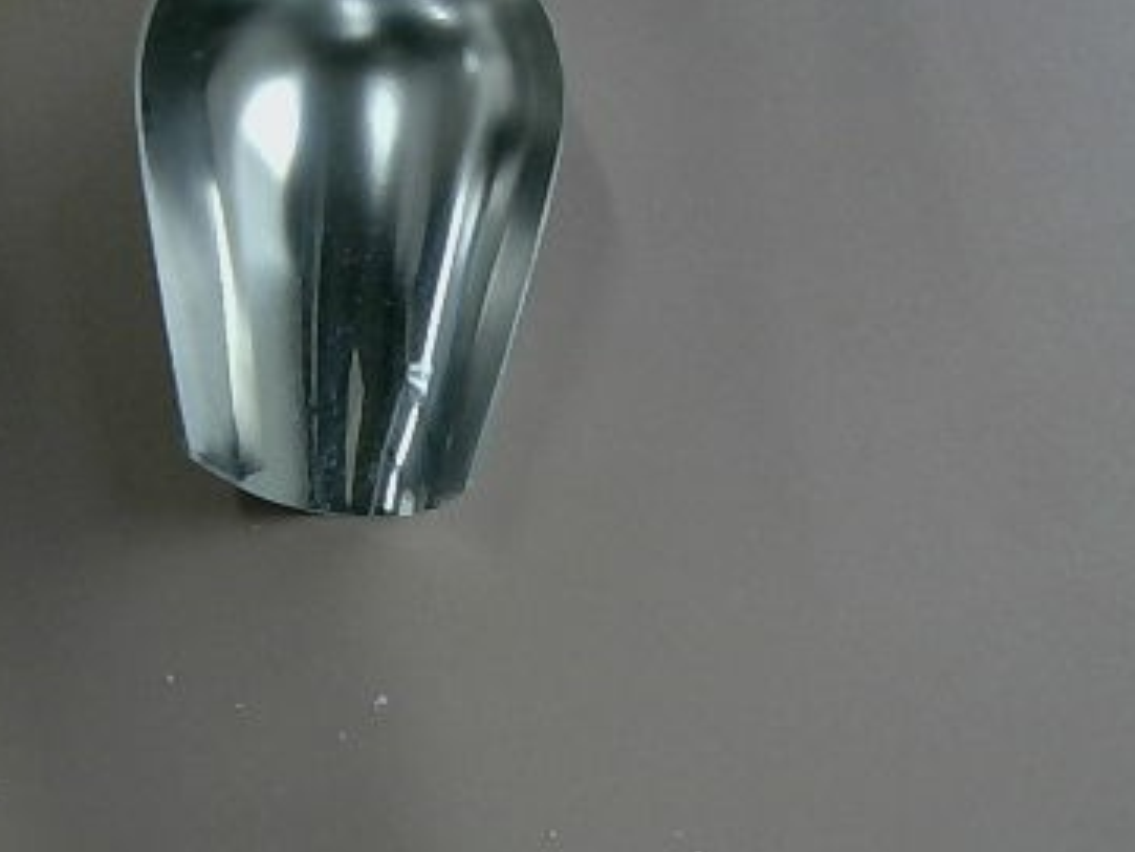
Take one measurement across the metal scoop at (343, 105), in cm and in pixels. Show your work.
Real span: about 9.6 cm
Opposite edges: (139, 105), (561, 105)
Span in pixels = 561 - 139 = 422 px
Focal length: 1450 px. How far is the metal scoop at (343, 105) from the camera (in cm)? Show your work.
Distance = focal length * real span / span in pixels = 1450 * 9.6 / 422 = 33.0 cm
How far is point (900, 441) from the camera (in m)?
0.368
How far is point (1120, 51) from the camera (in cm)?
37.0
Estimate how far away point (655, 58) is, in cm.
37.0
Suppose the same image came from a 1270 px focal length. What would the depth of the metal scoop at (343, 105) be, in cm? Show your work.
Distance = focal length * real span / span in pixels = 1270 * 9.6 / 422 = 28.9 cm
